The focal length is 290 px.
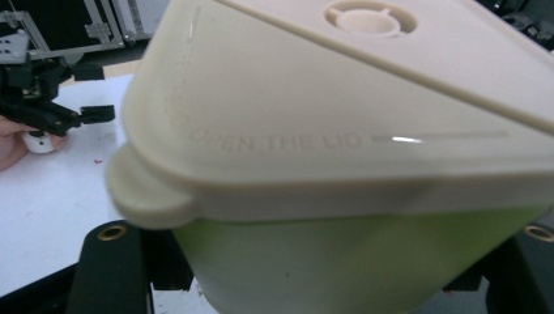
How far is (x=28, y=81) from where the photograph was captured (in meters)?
0.345

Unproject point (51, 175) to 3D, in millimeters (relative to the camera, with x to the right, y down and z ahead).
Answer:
(-321, 28, 402)

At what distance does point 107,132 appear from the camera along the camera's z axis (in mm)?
465

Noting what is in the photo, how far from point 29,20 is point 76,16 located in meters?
0.206

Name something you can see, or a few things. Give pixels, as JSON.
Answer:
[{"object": "lid", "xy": [366, 111]}]

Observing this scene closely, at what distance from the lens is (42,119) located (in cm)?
34.8

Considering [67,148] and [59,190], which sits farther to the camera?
[67,148]

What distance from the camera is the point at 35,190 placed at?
384 millimetres

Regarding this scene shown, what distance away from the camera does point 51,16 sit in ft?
4.847

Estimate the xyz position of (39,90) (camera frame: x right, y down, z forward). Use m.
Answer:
(-0.310, -0.086, 0.369)

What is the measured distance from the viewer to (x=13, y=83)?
0.336m

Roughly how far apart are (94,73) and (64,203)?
19.8cm

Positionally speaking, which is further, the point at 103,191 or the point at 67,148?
the point at 67,148

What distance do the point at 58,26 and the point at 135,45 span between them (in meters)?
0.385

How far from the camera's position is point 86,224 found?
1.167 feet

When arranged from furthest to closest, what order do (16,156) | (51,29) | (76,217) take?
(51,29) → (16,156) → (76,217)

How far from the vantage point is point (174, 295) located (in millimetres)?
307

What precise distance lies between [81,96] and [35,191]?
21.5 cm
